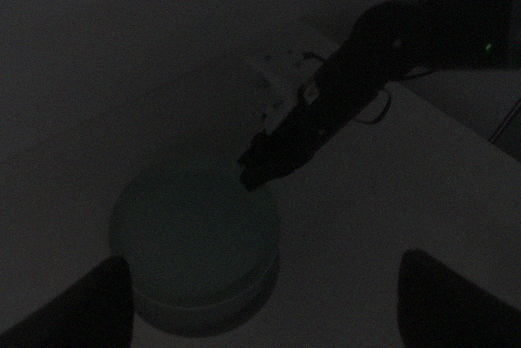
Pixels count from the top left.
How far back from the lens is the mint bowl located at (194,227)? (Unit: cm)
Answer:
49.7
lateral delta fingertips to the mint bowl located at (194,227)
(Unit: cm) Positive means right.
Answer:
-6.7
